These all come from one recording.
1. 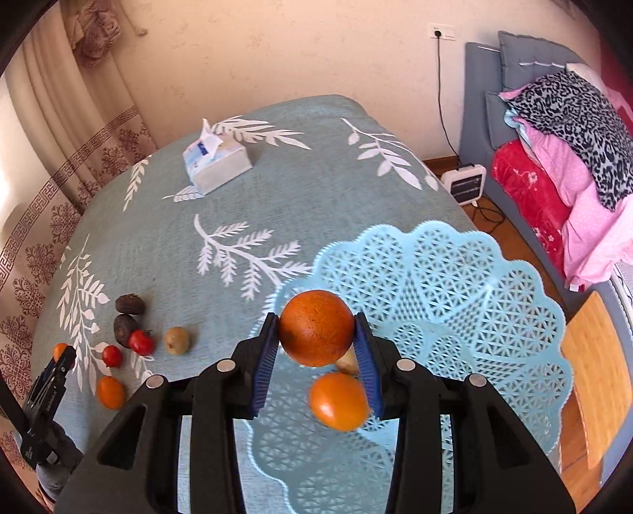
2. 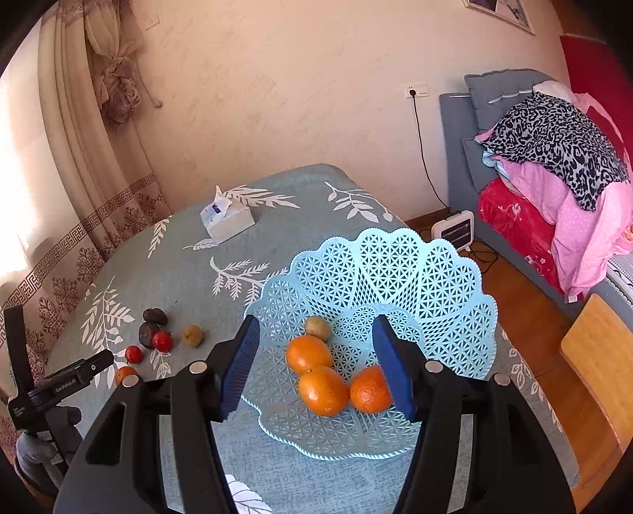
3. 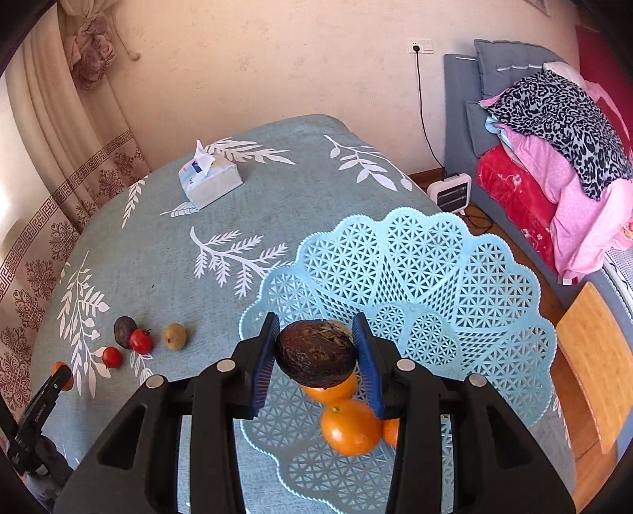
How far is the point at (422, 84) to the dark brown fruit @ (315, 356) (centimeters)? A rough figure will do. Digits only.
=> 150
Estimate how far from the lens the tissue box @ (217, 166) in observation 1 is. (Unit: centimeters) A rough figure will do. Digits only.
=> 33
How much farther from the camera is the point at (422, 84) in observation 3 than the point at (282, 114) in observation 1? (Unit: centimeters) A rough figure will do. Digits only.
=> 57
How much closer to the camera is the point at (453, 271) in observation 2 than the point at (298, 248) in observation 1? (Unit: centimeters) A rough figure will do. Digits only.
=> 6
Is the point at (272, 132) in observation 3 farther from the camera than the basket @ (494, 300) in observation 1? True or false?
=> True.
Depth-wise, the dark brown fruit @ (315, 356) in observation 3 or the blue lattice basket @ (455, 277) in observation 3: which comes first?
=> dark brown fruit
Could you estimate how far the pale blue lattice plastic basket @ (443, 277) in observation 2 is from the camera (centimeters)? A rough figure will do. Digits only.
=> 20
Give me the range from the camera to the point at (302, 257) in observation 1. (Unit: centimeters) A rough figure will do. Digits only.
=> 25
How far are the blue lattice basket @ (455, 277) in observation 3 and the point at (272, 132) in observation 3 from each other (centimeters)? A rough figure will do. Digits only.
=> 49
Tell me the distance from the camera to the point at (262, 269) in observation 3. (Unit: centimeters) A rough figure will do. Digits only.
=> 27
